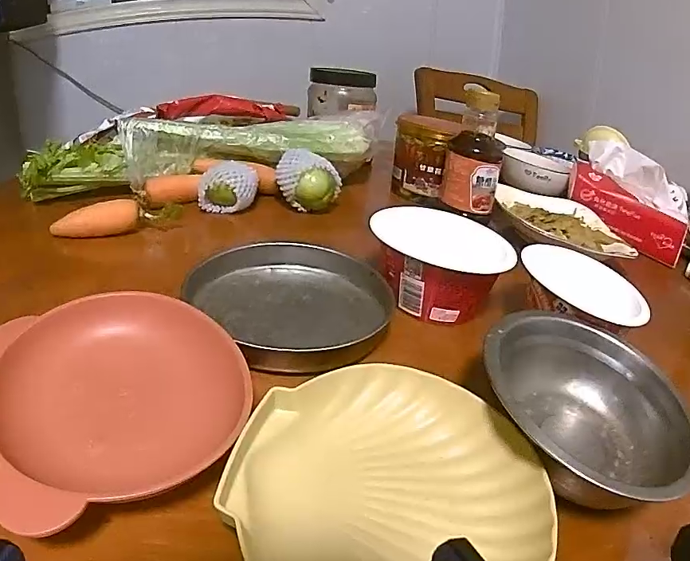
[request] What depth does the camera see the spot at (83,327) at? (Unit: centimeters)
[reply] Depth: 25.8 cm.
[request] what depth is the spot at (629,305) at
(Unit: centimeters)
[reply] It's roughly 33.3 cm from the lens.
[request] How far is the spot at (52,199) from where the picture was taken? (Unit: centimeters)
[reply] Maybe 50.0 cm.
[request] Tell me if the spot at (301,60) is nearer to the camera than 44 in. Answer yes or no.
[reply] no
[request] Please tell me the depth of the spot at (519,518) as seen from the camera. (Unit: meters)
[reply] I'd estimate 0.186 m.
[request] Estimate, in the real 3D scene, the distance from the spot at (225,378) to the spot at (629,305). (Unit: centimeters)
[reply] Best guess: 30.0 cm.
